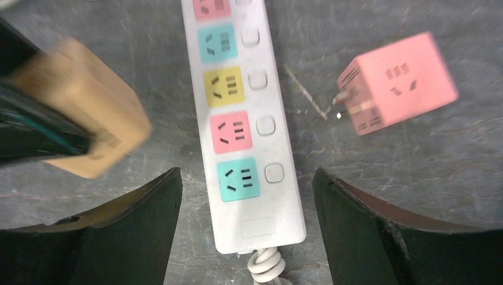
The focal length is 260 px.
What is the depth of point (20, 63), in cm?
14.5
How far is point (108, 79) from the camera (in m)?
0.15
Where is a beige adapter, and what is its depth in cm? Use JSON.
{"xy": [65, 77], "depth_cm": 13.2}
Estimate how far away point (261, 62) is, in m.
0.23
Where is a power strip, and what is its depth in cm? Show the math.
Location: (255, 207)
Edge pixels: (198, 129), (284, 115)
Apparent size = √((284 − 198)² + (129 − 115)²) = 87 px
Actual size ≈ 7.7 cm
Distance from the camera = focal length × actual size / apparent size = 260 × 7.7 / 87 = 23.0 cm
